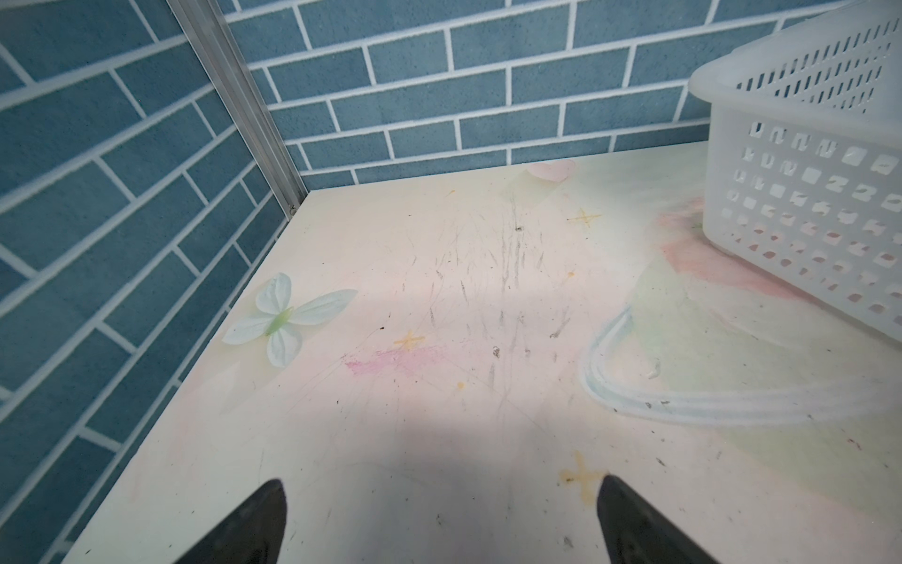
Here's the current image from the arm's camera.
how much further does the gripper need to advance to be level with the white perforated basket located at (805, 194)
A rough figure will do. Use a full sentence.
Moving straight along its axis, the tool tip reaches the level of the white perforated basket located at (805, 194) after 0.12 m.

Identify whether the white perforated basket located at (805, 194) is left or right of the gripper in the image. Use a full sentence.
Measured against the claw, the white perforated basket located at (805, 194) lies right.

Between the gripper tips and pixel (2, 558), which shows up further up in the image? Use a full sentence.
In the image, the gripper tips appear further up.

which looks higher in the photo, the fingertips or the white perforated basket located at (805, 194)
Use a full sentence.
In the photo, the white perforated basket located at (805, 194) appears higher than the fingertips.

